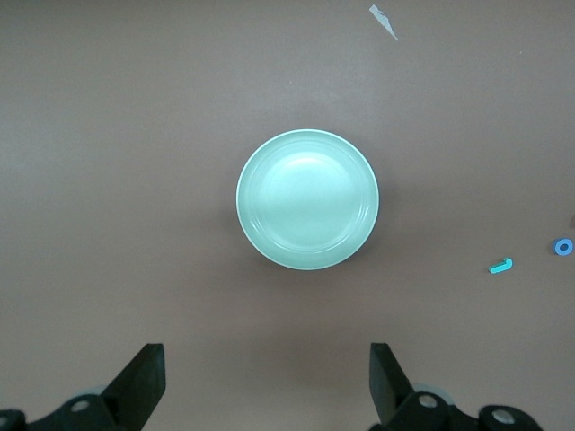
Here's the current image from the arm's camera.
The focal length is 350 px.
Can the camera see the green plate right now?
Answer:
Yep.
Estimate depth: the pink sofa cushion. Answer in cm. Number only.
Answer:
Pink sofa cushion not visible.
What distance is the surface at (232, 375) from the camera at (cm)? Number only.
Answer:
57.6
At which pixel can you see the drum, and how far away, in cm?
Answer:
Drum not found.
